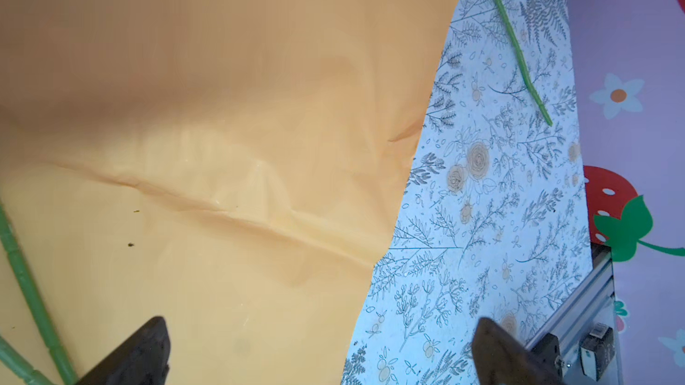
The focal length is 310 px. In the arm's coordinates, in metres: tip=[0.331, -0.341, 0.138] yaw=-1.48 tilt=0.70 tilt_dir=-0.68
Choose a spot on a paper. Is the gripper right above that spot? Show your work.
Paper: pixel (185, 28)
Spot straight below the gripper: (223, 242)
Error right in the image ≈ -0.024 m
Error up in the image ≈ 0.125 m
Image right, in the arm's axes = (cos(yaw), sin(yaw)) = (cos(-1.48), sin(-1.48)) = (0.091, -0.996)
Image up, in the arm's axes = (-sin(yaw), cos(yaw)) = (0.996, 0.091)
Move = error right × image right + error up × image up = -0.024 × (0.091, -0.996) + 0.125 × (0.996, 0.091) = (0.122, 0.035) m
Goal = tip + move = (0.331, -0.341) + (0.122, 0.035) = (0.453, -0.306) m
Distance to move = √(0.122² + 0.035²) = 0.127 m
Lined up (within 0.02 m)? 0.127 ≥ 0.02, so no
